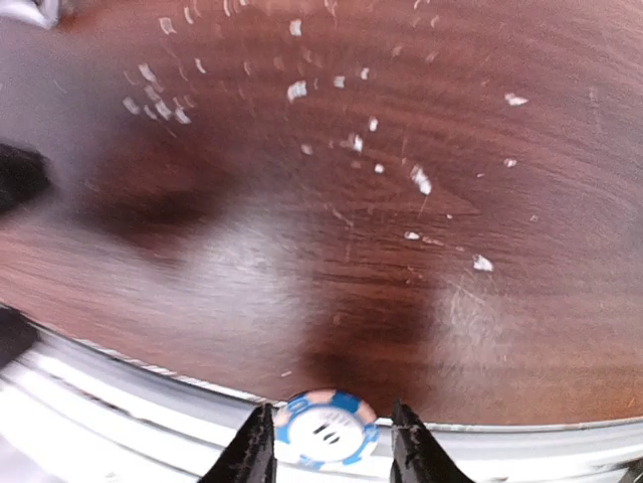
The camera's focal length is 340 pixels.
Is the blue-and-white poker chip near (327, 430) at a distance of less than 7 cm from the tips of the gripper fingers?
yes
